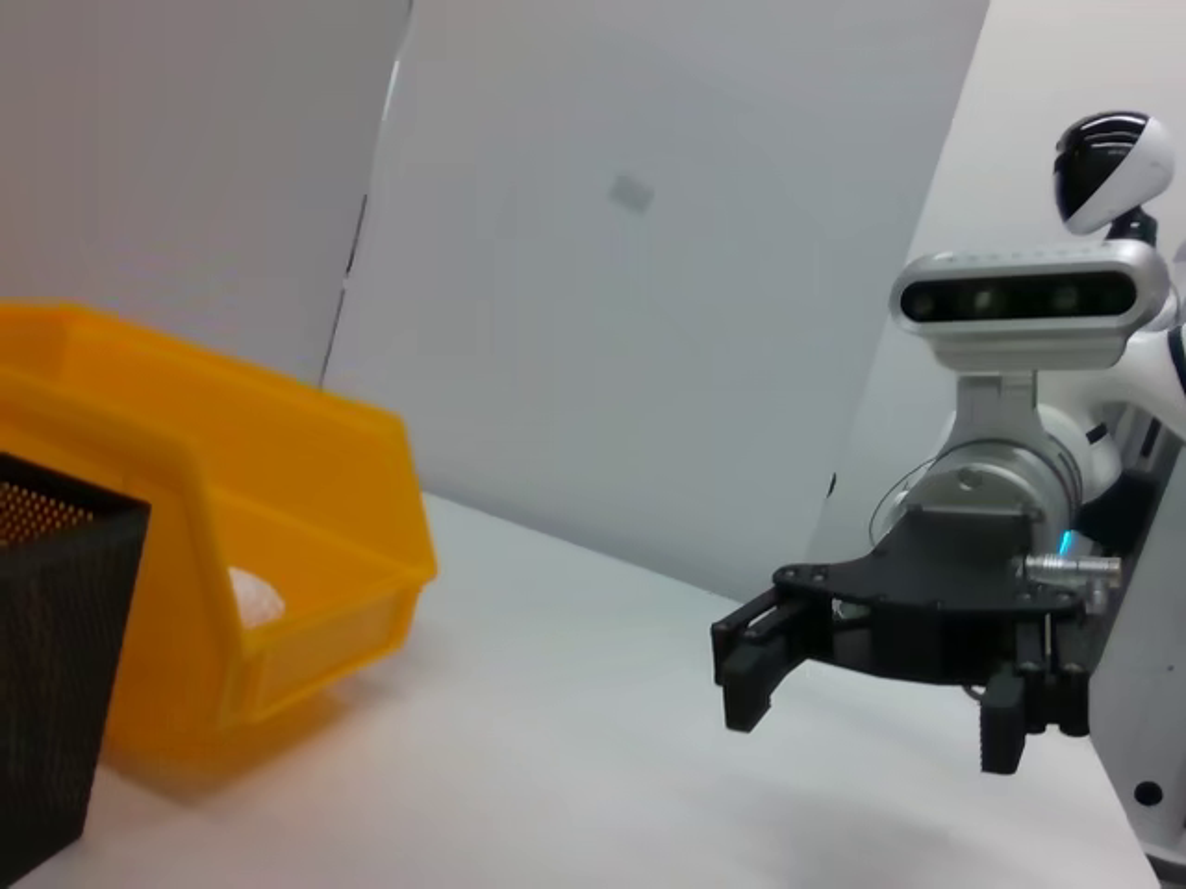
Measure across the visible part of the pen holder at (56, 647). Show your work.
Actual span ≈ 10.9 cm
Edges: (75, 480), (75, 839)
Span in the image = 839 - 480 = 359 px
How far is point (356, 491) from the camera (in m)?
0.489
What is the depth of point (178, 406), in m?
0.515
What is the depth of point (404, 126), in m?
0.843
